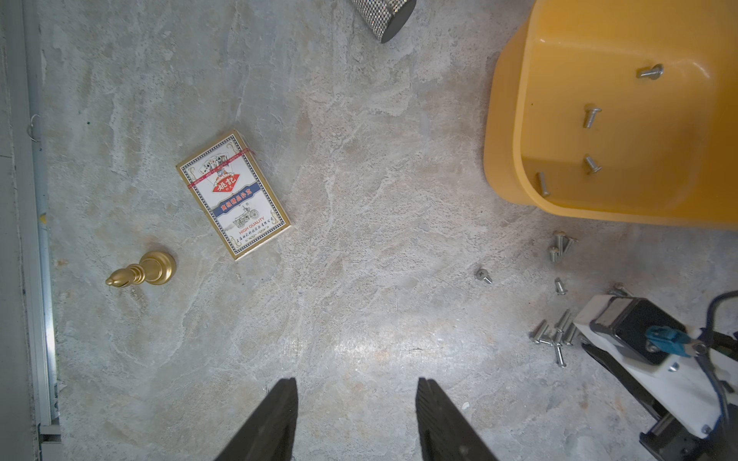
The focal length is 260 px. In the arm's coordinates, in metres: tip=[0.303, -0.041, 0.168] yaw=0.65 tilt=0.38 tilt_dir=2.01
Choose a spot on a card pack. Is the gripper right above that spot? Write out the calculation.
Card pack: at (233, 194)
Where the gripper would land: (347, 278)
Error right in the picture ~ -0.095 m
Error up in the picture ~ 0.073 m
Picture right, in the arm's axes = (cos(yaw), sin(yaw)) = (cos(0.65), sin(0.65)) = (0.796, 0.605)
Picture up, in the arm's axes = (-sin(yaw), cos(yaw)) = (-0.605, 0.796)
Move = error right * picture right + error up * picture up = -0.095 * (0.796, 0.605) + 0.073 * (-0.605, 0.796) = (-0.120, 0.001) m
Target = tip + move = (0.303, -0.041) + (-0.120, 0.001) = (0.183, -0.040) m
Length of the move = sqrt((-0.120)**2 + 0.001**2) = 0.120 m
Lined up (within 0.02 m)? 0.120 >= 0.02, so no
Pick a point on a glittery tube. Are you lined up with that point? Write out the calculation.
Glittery tube: at (385, 16)
Where the gripper would land: (347, 278)
Error right in the picture ~ 0.029 m
Error up in the picture ~ 0.197 m
Picture right, in the arm's axes = (cos(yaw), sin(yaw)) = (cos(0.65), sin(0.65)) = (0.796, 0.605)
Picture up, in the arm's axes = (-sin(yaw), cos(yaw)) = (-0.605, 0.796)
Move = error right * picture right + error up * picture up = 0.029 * (0.796, 0.605) + 0.197 * (-0.605, 0.796) = (-0.096, 0.174) m
Target = tip + move = (0.303, -0.041) + (-0.096, 0.174) = (0.207, 0.133) m
Length of the move = sqrt((-0.096)**2 + 0.174**2) = 0.199 m
Lined up (within 0.02 m)? 0.199 >= 0.02, so no
